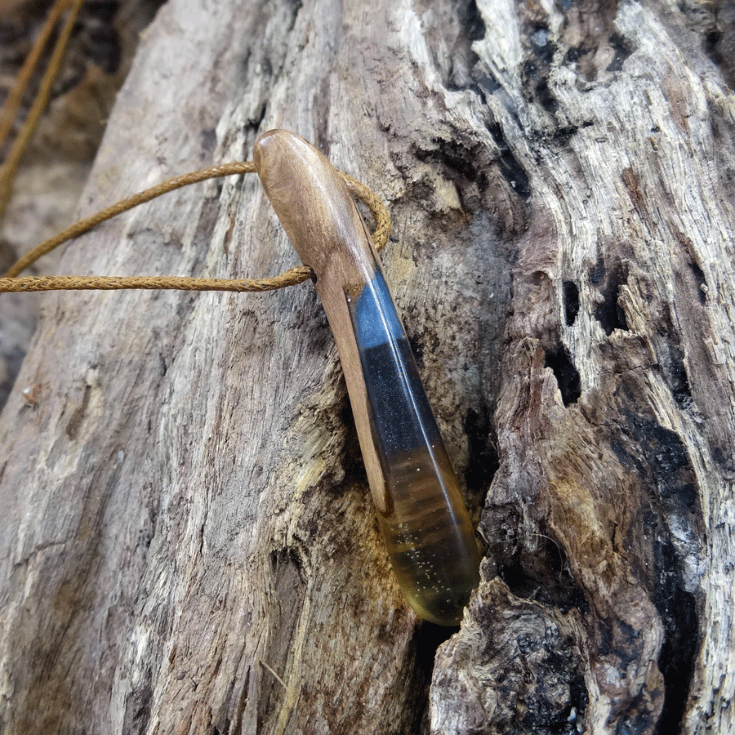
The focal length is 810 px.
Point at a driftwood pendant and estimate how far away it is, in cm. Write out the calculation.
Position in the image: (376, 383)
Edge pixels: (282, 130), (457, 620)
Size in the image = sqrt((457 - 282)^2 + (620 - 130)^2) = 520 px
True size: about 6.1 cm
Distance = focal length * true size / size in the image = 810 * 6.1 / 520 = 9.5 cm
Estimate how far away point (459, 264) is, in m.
0.110
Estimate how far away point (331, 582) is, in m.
0.097
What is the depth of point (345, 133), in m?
0.120
